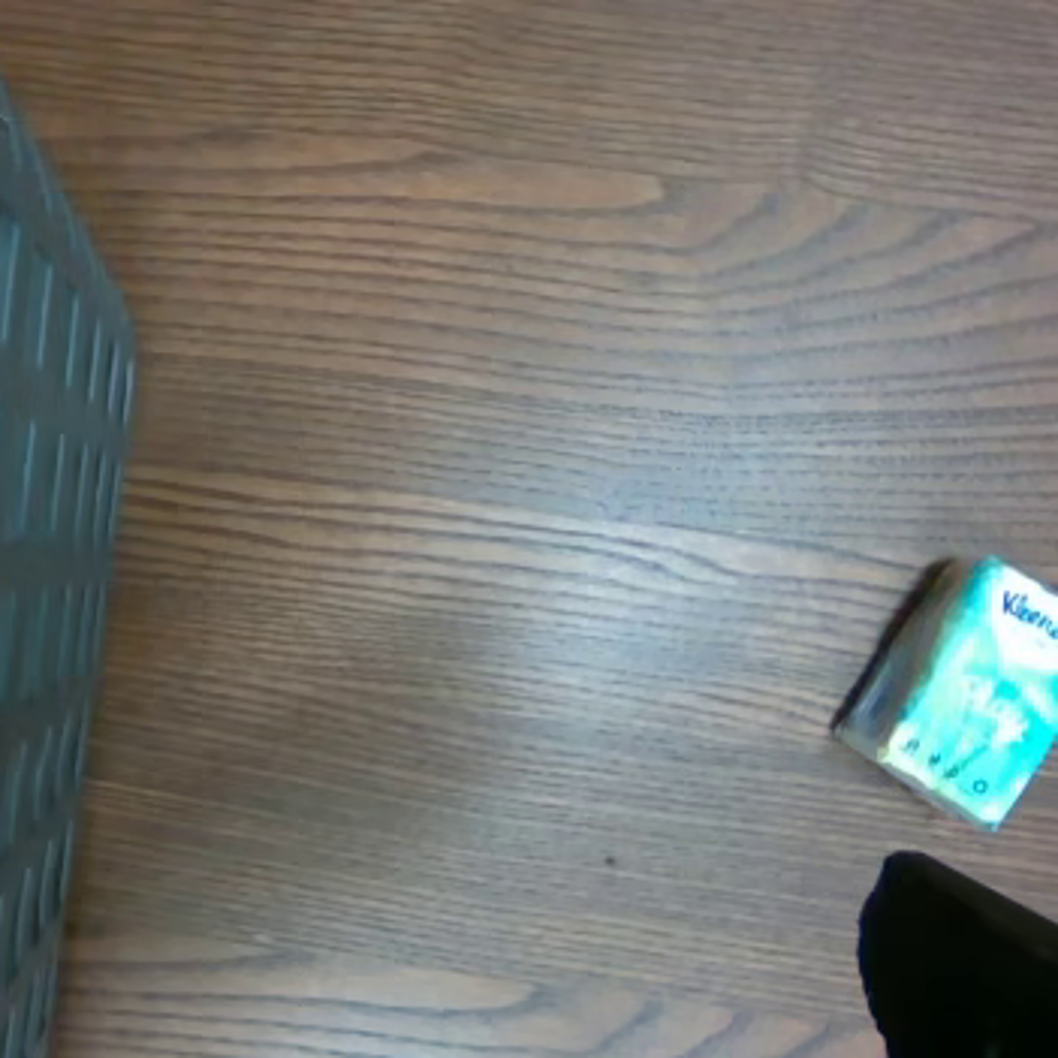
Q: Estimate depth: the Kleenex pack located at (x=981, y=679). (in cm)
A: 31
Q: Figure out the length of the Kleenex pack located at (x=981, y=679). (in cm)
A: 8
